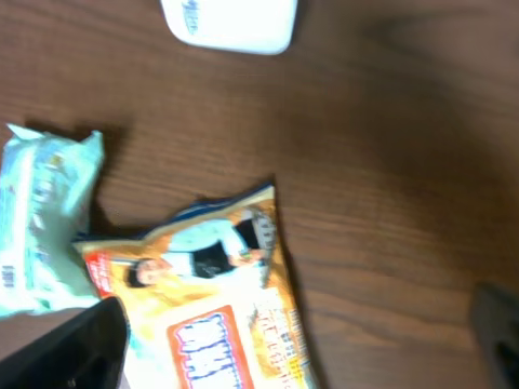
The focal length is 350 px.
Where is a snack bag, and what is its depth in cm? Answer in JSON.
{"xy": [39, 282], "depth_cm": 20.4}
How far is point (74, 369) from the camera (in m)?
0.068
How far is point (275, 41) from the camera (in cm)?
23.5
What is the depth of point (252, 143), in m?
0.264
